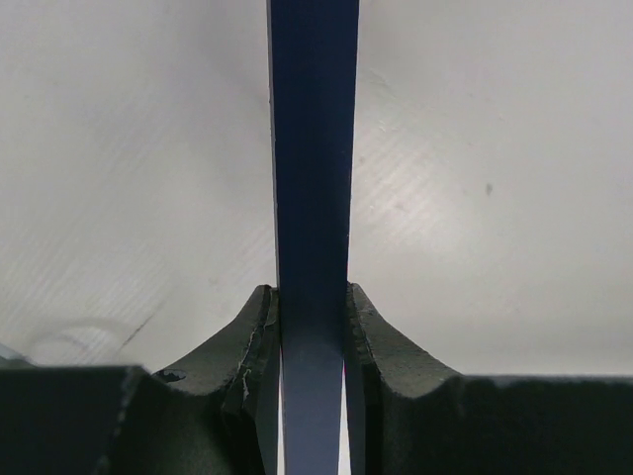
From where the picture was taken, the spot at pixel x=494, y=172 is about 0.240 meters away.
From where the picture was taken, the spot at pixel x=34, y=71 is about 0.213 meters away.
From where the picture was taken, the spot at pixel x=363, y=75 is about 0.221 meters away.
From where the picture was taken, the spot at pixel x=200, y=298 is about 0.265 meters away.
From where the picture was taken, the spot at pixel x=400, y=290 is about 0.267 meters away.
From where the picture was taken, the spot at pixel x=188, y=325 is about 0.273 meters away.
